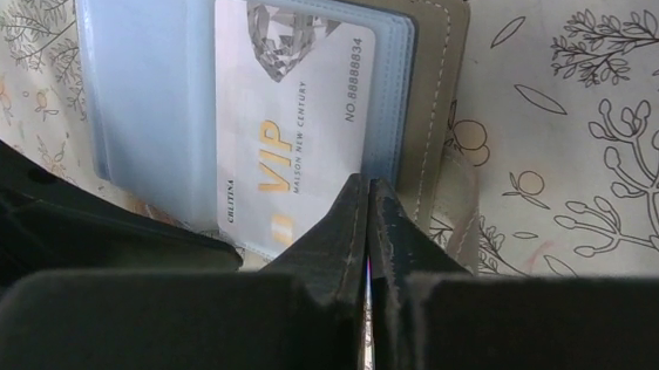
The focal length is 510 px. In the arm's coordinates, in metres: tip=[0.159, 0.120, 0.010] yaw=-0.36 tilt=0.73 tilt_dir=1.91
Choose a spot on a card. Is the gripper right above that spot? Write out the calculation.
Card: pixel (293, 55)
Where the gripper would land: (387, 176)
Error right in the image ≈ -0.026 m
Error up in the image ≈ 0.037 m
Image right, in the arm's axes = (cos(yaw), sin(yaw)) = (cos(-0.36), sin(-0.36)) = (0.936, -0.352)
Image up, in the arm's axes = (-sin(yaw), cos(yaw)) = (0.352, 0.936)
Move = error right × image right + error up × image up = -0.026 × (0.936, -0.352) + 0.037 × (0.352, 0.936) = (-0.011, 0.044) m
New position = tip + move = (0.159, 0.120) + (-0.011, 0.044) = (0.148, 0.164) m
Length of the move = √((-0.011)² + 0.044²) = 0.045 m
Lined up (within 0.02 m)? 0.045 ≥ 0.02, so no
